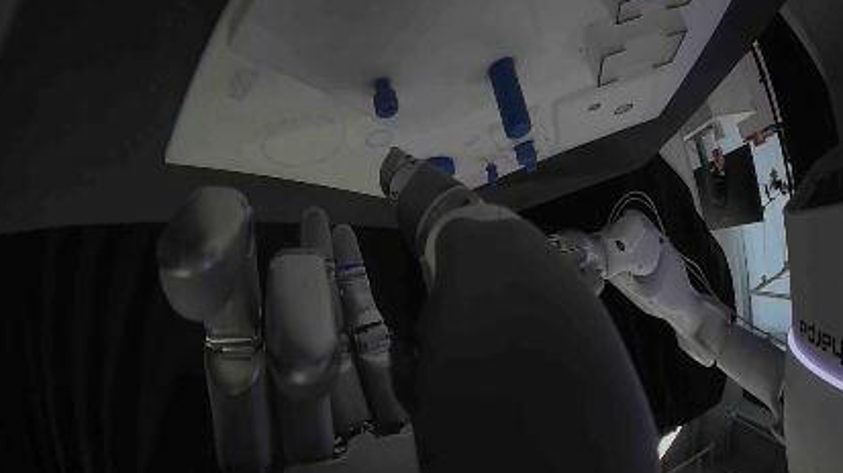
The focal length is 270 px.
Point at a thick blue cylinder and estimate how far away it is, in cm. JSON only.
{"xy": [503, 78], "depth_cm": 13.9}
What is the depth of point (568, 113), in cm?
23.1
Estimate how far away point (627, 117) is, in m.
0.264
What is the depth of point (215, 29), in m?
0.080
